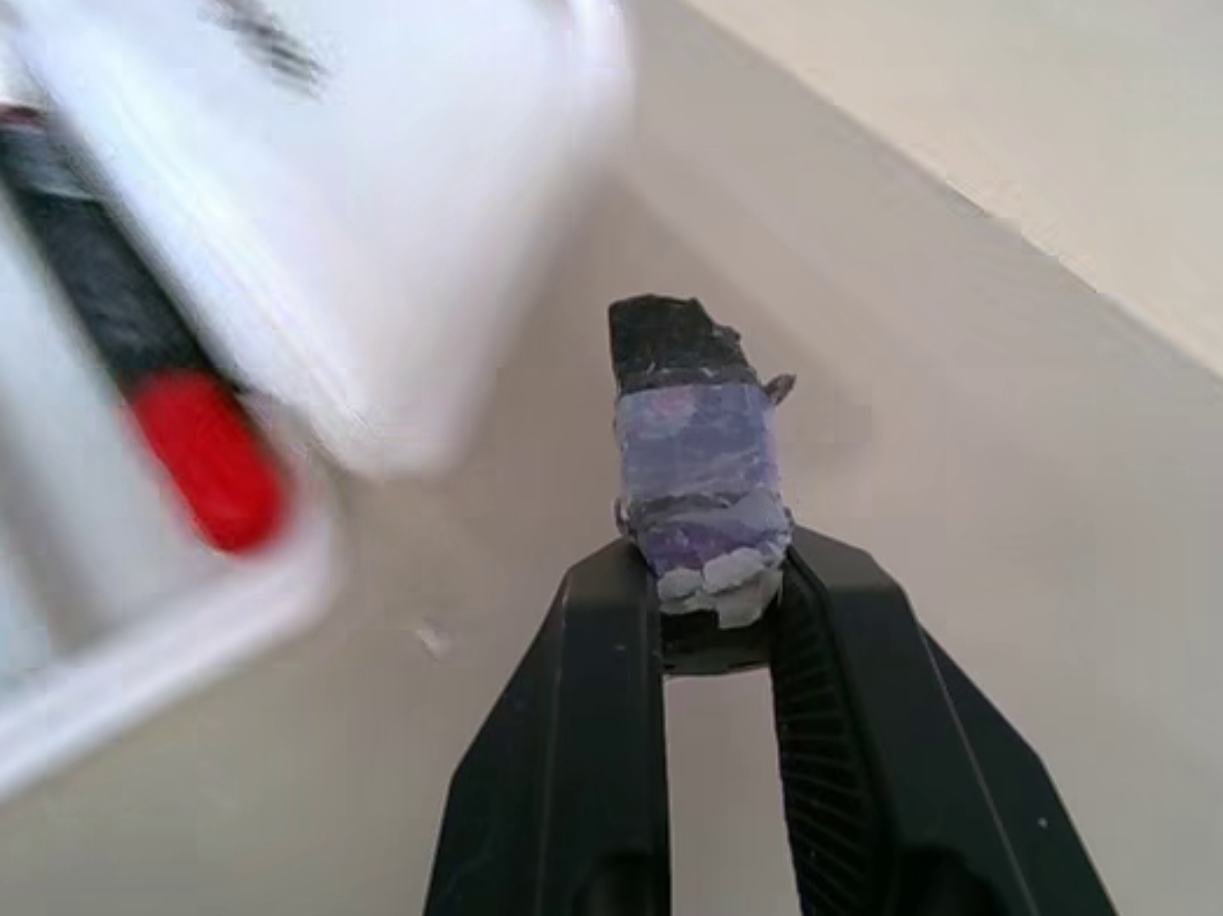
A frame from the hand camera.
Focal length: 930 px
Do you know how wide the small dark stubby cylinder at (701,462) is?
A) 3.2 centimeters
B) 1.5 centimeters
B
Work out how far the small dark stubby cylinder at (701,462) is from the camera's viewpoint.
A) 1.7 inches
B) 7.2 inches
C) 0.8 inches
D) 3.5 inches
D
